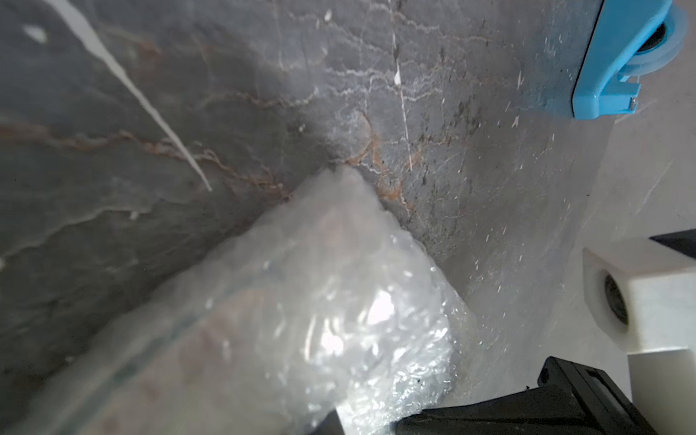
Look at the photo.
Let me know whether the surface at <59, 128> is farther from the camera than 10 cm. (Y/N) N
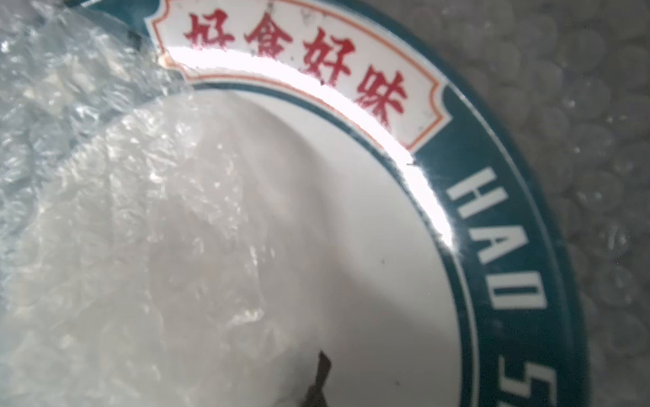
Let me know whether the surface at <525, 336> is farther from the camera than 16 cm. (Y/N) N
